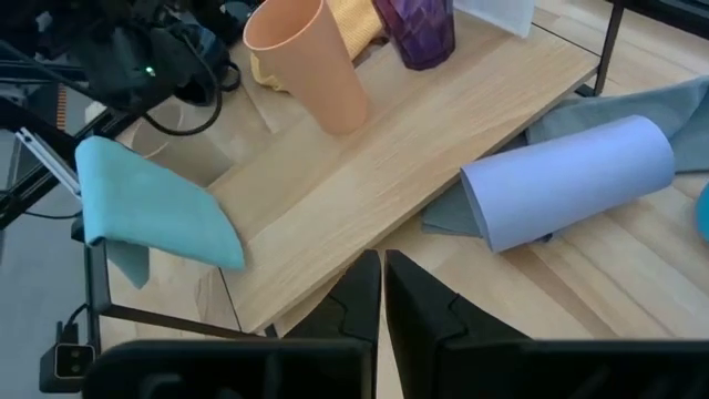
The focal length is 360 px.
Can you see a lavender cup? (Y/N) Y
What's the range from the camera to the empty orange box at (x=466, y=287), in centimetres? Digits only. Not in view
